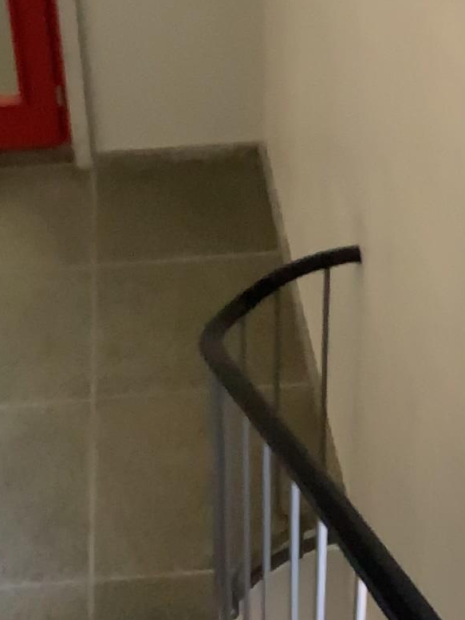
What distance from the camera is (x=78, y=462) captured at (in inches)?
149

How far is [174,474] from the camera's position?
3741 millimetres

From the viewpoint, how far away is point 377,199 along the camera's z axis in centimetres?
276

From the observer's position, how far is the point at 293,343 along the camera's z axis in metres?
3.11

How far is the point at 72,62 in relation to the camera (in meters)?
4.72

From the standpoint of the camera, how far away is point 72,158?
4.93 m

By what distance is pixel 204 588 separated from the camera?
334cm

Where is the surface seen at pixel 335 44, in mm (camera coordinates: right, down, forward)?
(257, -658, 3148)

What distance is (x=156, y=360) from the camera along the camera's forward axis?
162 inches

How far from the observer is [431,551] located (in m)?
2.51
